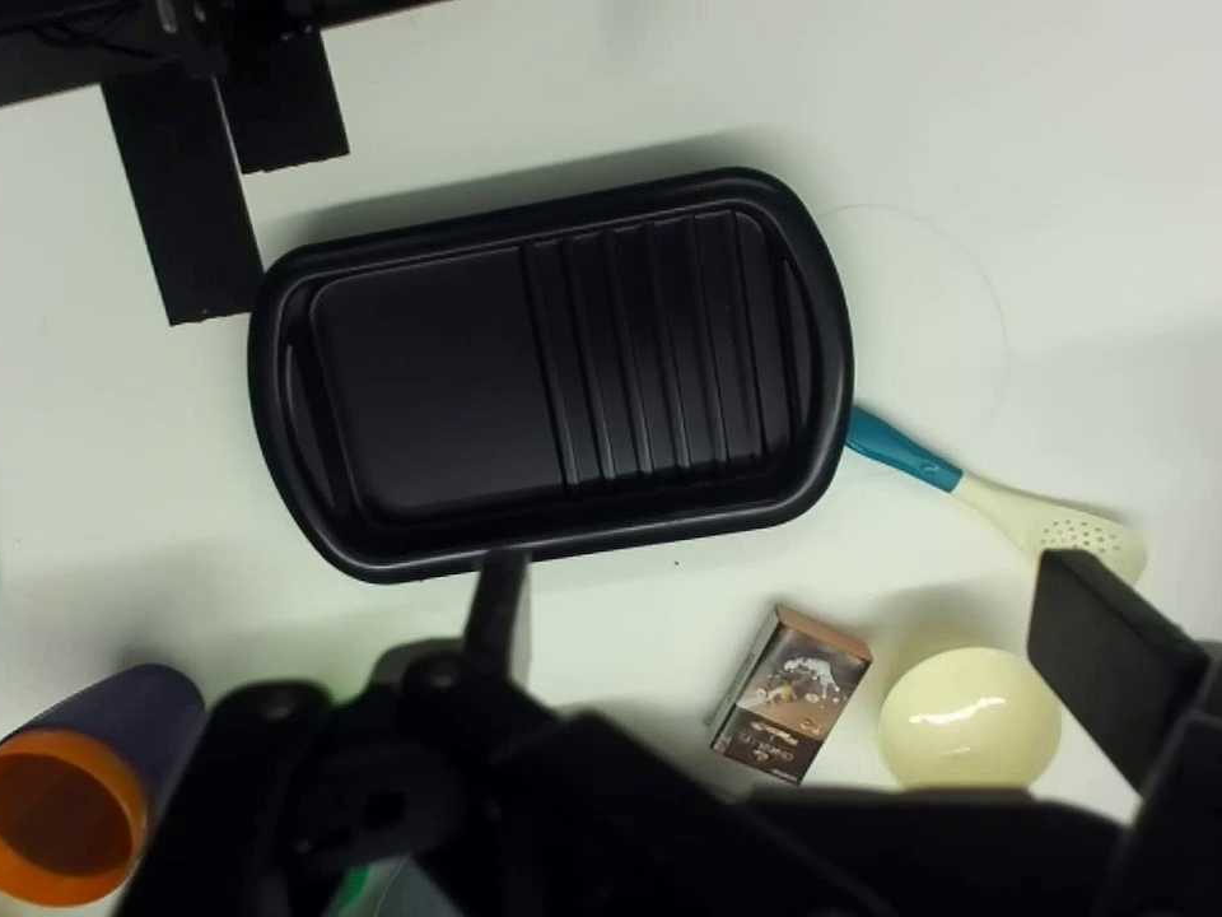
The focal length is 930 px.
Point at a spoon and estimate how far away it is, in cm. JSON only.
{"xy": [1032, 516], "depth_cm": 42.3}
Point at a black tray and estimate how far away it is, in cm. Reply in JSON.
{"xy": [428, 395], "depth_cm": 43.4}
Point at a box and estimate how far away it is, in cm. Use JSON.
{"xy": [792, 693], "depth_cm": 43.7}
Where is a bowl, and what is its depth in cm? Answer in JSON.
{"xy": [969, 738], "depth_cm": 44.7}
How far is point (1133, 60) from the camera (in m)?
0.38
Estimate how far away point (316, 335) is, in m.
0.43
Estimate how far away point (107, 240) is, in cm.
42.7
